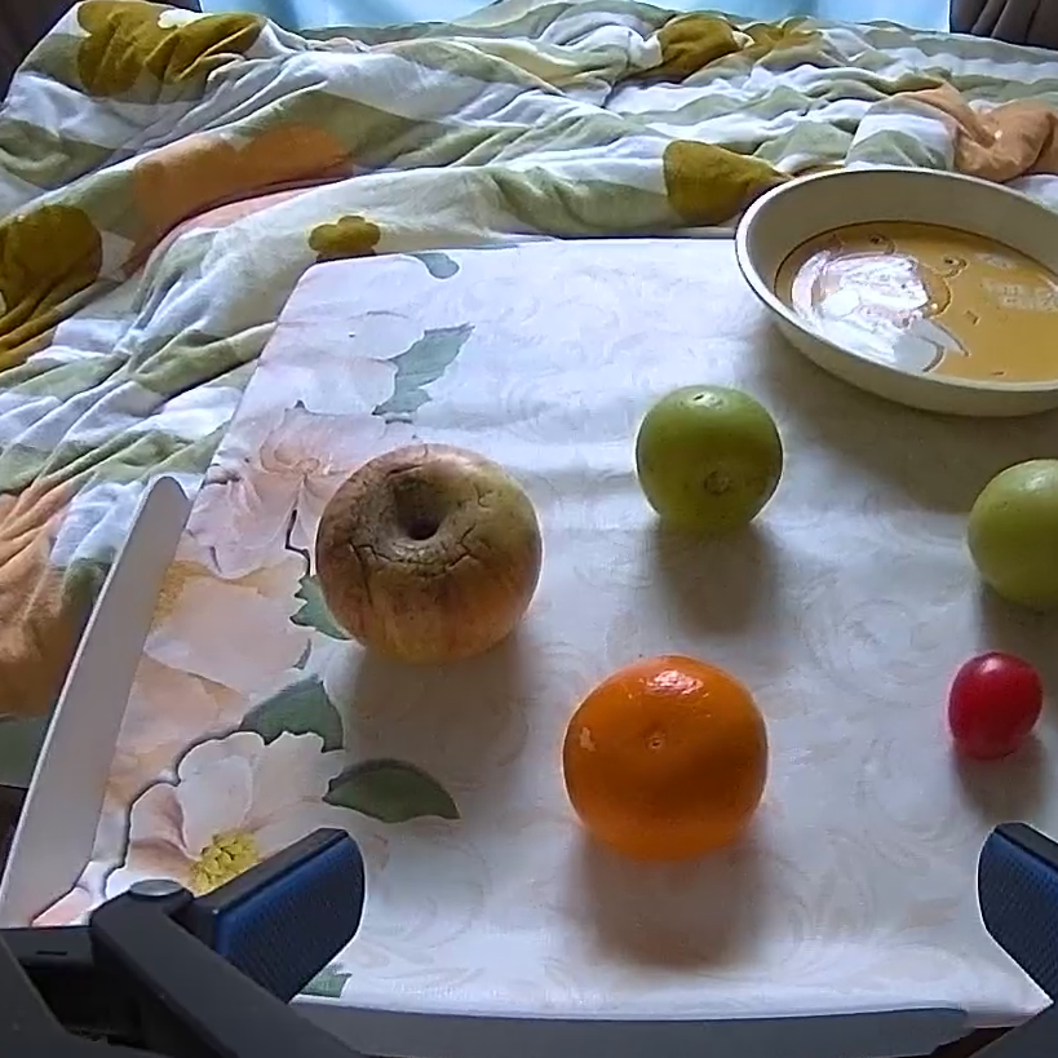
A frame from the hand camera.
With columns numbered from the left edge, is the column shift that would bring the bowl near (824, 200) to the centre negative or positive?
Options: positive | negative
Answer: negative
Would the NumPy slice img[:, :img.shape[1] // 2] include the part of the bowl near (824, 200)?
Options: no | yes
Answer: no
